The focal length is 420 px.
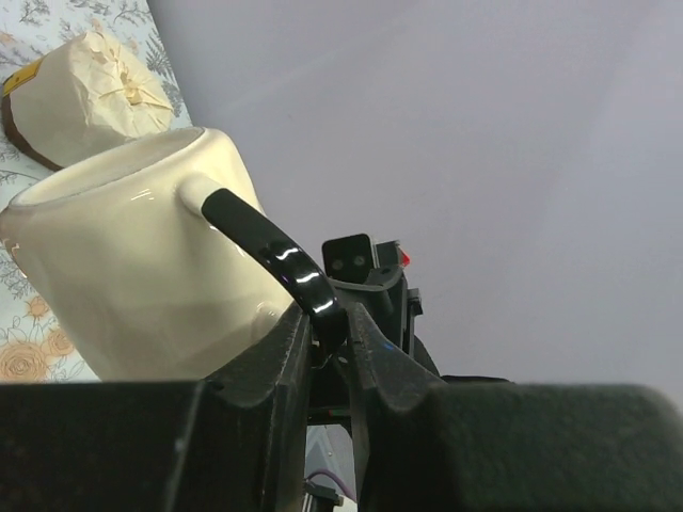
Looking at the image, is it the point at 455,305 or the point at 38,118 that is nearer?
the point at 38,118

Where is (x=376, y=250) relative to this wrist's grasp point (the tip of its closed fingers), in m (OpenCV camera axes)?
(0.035, -0.026, 0.179)

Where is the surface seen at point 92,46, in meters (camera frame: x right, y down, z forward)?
(-0.221, -0.196, 0.379)

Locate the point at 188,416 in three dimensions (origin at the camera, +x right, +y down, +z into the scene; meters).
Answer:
(-0.011, 0.012, 0.033)

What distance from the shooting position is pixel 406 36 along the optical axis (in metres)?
0.58

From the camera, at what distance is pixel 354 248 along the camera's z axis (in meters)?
0.33

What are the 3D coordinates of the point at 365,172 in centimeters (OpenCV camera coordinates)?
(4.9, -13.4, 64.1)

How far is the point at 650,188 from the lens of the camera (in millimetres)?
521

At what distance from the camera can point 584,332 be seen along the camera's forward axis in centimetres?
58.9

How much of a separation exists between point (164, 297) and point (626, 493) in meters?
0.14

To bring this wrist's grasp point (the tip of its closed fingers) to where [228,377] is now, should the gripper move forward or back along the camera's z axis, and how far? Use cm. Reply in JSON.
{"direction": "back", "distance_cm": 7.0}

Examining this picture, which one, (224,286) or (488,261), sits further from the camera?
(488,261)

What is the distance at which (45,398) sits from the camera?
3.3 cm

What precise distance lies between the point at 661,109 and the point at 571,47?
0.13m

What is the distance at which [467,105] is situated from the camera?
57.4 cm

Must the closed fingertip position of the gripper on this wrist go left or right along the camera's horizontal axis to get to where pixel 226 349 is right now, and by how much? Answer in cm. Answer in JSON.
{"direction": "left", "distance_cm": 3.9}

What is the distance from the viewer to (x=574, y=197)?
0.55m

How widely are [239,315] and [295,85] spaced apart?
22.58 inches

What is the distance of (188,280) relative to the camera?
0.476ft

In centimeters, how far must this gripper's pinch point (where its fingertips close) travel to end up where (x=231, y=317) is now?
3.7

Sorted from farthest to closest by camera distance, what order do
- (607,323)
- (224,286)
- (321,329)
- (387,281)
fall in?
(607,323) → (387,281) → (224,286) → (321,329)

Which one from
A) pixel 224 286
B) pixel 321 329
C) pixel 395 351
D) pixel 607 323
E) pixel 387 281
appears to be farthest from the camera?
pixel 607 323

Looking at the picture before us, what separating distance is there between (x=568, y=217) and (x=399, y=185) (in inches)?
9.24

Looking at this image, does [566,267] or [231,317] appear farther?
[566,267]

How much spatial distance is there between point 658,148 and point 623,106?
68mm

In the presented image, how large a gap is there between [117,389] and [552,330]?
26.26 inches

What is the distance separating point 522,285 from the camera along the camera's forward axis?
603 mm
